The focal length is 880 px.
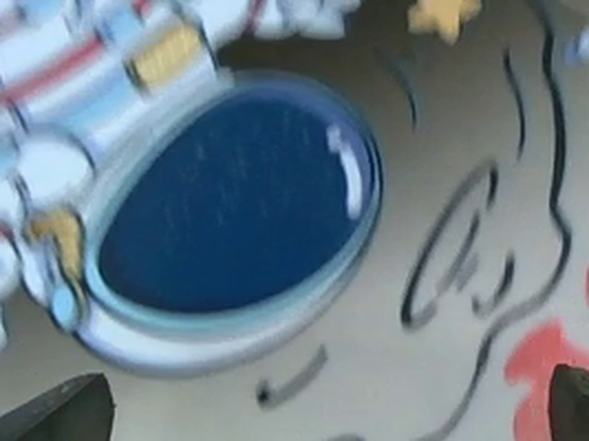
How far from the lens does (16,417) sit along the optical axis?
12.2cm

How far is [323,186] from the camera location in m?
0.181

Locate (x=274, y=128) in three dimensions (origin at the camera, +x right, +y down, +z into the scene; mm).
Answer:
(-4, -20, 195)

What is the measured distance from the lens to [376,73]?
191mm

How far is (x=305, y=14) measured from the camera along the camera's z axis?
8.27 inches

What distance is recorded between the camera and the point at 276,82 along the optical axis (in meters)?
0.203

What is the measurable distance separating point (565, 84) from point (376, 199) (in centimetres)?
4.3

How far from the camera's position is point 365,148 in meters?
0.181

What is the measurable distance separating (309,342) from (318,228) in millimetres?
25

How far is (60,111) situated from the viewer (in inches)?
9.06

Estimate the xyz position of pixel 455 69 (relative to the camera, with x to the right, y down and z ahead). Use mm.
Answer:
(34, -31, 182)

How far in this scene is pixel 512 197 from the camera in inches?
6.32

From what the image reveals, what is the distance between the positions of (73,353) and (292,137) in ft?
0.213

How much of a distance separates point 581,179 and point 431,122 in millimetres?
34

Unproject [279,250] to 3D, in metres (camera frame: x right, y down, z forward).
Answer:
(-0.003, 0.006, 0.178)

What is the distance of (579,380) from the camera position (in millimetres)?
133

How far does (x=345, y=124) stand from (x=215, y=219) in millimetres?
34
